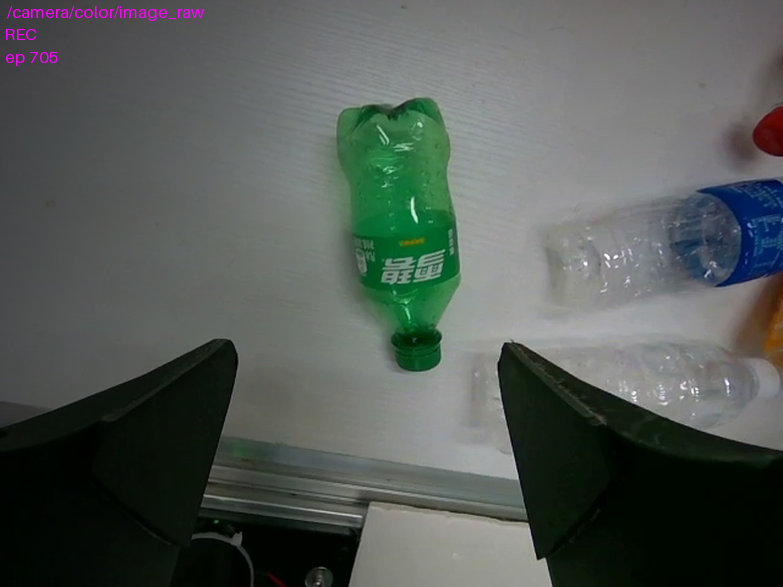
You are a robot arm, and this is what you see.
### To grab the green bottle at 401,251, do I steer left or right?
Right.

